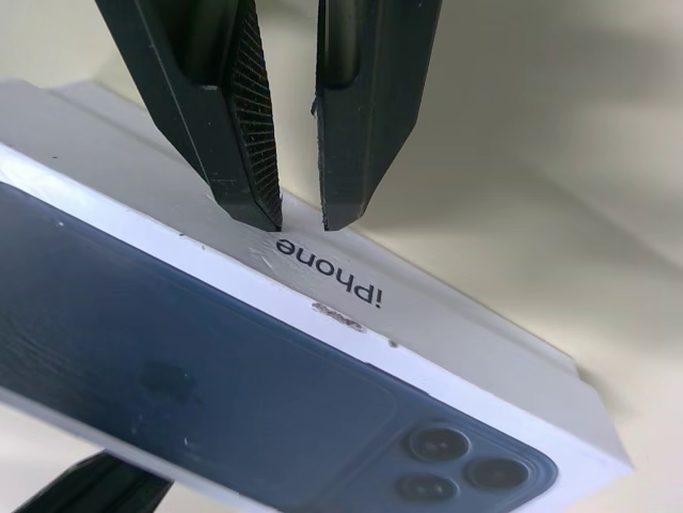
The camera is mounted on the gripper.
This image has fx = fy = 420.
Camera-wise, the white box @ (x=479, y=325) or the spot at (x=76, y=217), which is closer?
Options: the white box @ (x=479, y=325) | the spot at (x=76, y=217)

the spot at (x=76, y=217)

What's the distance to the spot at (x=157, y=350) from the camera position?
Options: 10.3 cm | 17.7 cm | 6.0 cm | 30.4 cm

10.3 cm

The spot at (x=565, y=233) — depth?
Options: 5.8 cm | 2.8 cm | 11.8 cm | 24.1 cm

11.8 cm

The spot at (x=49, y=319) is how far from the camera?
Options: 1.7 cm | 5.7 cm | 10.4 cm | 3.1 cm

10.4 cm

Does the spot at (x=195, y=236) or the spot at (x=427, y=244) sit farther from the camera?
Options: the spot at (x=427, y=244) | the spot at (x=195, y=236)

the spot at (x=427, y=244)

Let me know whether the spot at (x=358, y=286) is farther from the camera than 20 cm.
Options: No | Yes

No

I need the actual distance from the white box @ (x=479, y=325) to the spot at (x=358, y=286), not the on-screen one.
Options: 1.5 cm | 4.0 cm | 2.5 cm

4.0 cm

